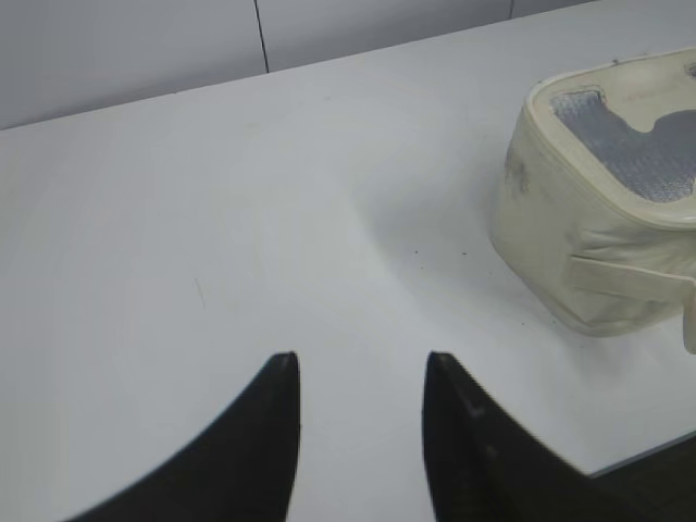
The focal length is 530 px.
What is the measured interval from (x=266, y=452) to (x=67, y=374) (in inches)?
15.38

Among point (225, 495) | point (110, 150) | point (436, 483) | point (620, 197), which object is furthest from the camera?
point (110, 150)

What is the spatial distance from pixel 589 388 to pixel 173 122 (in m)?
0.514

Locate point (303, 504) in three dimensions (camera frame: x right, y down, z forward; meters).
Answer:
(-0.028, 0.165, 0.340)

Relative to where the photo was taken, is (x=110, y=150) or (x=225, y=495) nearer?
(x=225, y=495)

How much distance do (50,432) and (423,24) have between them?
663 millimetres

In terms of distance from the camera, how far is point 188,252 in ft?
1.611

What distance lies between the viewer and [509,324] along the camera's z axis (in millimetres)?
422

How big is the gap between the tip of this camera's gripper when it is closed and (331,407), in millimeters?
275

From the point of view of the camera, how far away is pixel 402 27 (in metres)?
0.752

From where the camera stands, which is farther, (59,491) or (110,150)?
(110,150)

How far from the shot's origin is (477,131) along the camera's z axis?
1.944 ft

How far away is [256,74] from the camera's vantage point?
0.725m

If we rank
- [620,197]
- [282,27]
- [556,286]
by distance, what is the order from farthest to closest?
[282,27] → [556,286] → [620,197]

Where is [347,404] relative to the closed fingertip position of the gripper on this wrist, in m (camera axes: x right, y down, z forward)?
(-0.003, 0.080, 0.264)

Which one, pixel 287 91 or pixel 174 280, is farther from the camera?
pixel 287 91

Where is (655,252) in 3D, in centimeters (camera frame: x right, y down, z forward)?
(19.8, 0.6, 34.8)

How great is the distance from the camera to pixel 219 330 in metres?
0.432

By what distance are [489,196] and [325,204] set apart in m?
0.160

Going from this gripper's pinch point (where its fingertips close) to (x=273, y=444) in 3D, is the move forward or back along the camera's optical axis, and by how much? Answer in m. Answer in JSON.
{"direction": "back", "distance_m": 0.031}

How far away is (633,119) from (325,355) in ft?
0.906

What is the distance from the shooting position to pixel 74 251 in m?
0.500

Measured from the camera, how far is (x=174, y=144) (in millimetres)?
604

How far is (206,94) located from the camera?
67.0 centimetres

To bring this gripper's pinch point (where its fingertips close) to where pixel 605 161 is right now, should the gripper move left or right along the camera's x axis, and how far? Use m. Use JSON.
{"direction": "right", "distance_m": 0.162}

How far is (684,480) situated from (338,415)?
0.224 m

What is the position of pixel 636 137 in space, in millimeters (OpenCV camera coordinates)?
(192, -70, 358)
